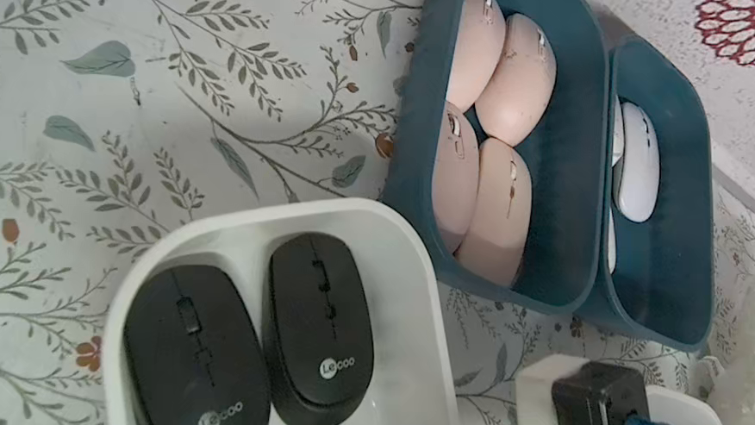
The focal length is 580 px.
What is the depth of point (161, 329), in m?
0.261
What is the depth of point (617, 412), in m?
0.217
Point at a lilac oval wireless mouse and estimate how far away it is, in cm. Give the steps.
Pixel: (514, 101)
Endpoints: (497, 138), (540, 29)
Size in pixels = sqrt((540 - 497)^2 + (138 - 29)^2) = 117 px
Actual size: about 9.5 cm
Distance = focal length * actual size / size in pixels = 580 * 9.5 / 117 = 47.1 cm
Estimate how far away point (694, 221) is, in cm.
55.5
